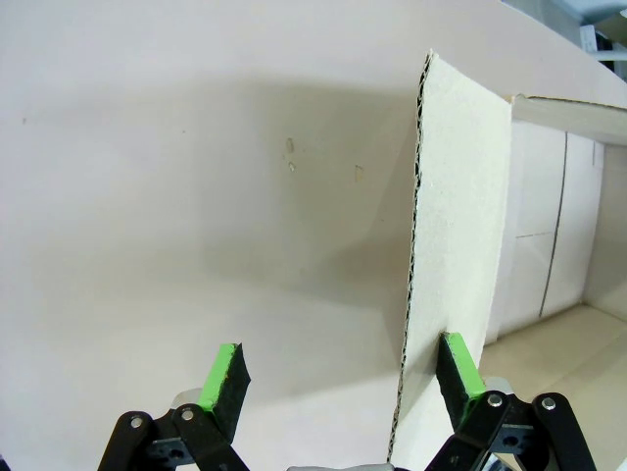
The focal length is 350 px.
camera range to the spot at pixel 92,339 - 222mm.
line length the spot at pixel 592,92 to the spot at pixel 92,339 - 628mm.
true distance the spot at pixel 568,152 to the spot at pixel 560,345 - 233mm.
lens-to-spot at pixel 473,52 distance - 268mm.
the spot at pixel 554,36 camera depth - 300mm.
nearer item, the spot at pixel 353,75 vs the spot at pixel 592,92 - The spot at pixel 353,75.
